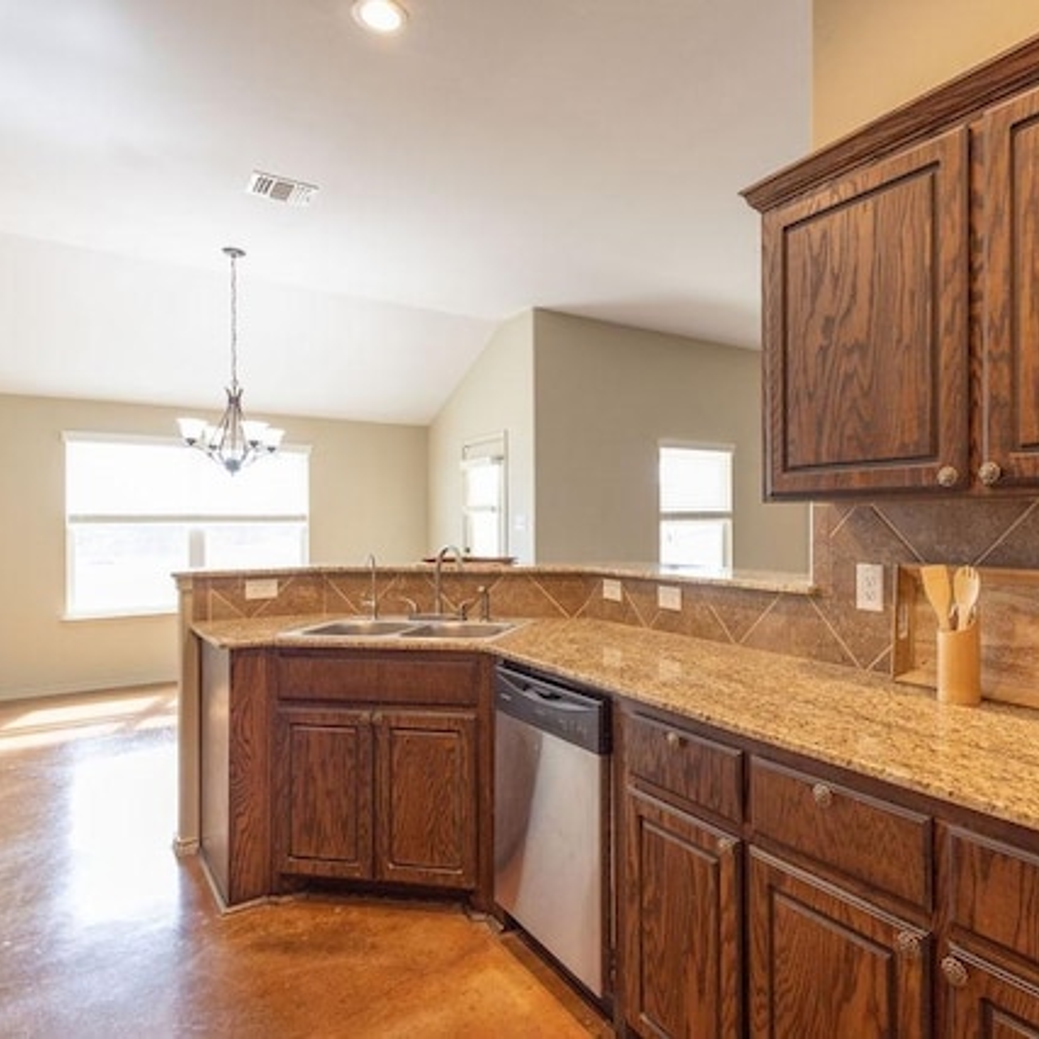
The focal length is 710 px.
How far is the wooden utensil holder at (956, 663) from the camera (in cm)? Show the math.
Edges: (958, 628), (959, 705)
Actual size ~ 17.5 cm
Apparent size = sqrt((959 - 958)**2 + (705 - 628)**2) = 77 px
Depth = focal length * actual size / apparent size = 710 * 17.5 / 77 = 161.4 cm
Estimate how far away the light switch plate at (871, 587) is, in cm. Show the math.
Edges: (869, 563), (869, 612)
Actual size ~ 13.2 cm
Apparent size = 612 - 563 = 49 px
Depth = focal length * actual size / apparent size = 710 * 13.2 / 49 = 191.3 cm
